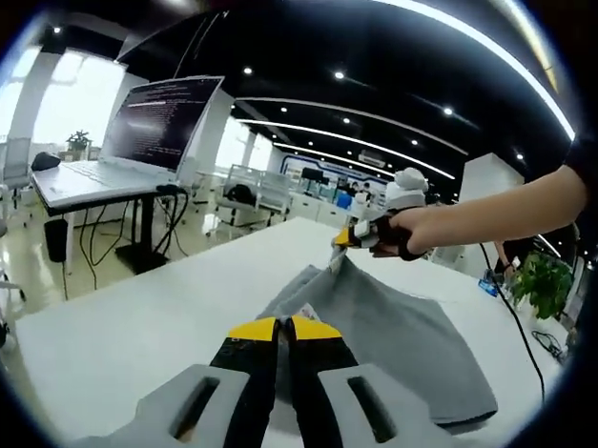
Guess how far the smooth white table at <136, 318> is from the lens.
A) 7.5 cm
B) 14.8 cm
B

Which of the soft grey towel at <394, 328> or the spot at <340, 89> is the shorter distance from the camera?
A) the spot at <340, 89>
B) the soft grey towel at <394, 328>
B

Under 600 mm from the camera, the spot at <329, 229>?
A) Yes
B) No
B

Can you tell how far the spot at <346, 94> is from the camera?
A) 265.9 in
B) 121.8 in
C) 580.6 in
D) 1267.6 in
B

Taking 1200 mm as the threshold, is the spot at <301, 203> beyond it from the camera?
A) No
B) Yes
B

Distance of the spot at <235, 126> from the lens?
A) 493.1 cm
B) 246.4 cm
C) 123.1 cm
A

